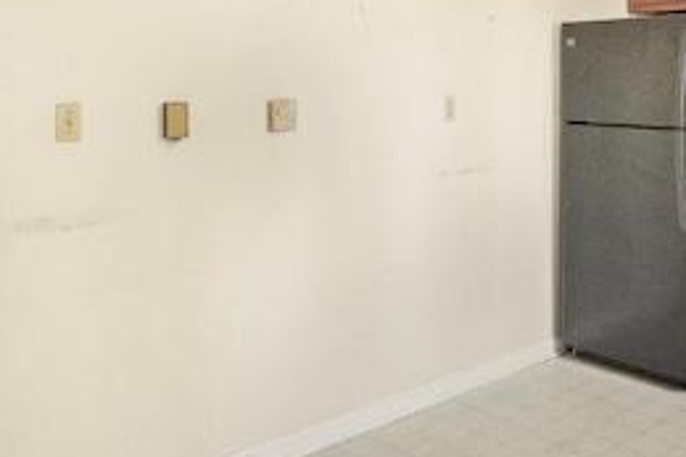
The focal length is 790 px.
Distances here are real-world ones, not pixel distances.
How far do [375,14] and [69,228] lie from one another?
4.44ft

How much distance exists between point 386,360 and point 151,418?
3.14ft

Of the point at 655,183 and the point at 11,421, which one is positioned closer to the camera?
the point at 11,421

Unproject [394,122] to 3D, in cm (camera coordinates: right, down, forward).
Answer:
(22, -44, 321)

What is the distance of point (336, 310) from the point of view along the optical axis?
10.4 feet

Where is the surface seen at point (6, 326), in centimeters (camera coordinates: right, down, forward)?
(-93, 26, 252)

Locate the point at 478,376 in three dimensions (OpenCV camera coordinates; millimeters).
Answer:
(639, 672, 3628)

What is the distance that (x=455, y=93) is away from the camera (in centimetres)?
339

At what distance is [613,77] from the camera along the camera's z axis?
345 cm

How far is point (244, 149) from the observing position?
2860mm

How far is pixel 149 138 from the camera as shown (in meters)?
2.67

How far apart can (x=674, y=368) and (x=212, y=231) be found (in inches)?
81.3

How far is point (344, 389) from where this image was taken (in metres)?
3.22

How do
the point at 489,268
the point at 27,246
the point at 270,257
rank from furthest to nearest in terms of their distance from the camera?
the point at 489,268, the point at 270,257, the point at 27,246

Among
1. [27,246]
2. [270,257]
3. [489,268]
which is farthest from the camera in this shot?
[489,268]

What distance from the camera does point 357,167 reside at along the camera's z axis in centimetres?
314

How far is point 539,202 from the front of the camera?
379 cm

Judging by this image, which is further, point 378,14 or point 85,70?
point 378,14

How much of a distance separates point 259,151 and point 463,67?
105 cm

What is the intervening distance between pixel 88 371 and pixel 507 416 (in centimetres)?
162

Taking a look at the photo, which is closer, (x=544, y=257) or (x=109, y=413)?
(x=109, y=413)

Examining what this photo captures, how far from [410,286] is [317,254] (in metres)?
0.49

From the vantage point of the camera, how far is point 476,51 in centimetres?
343
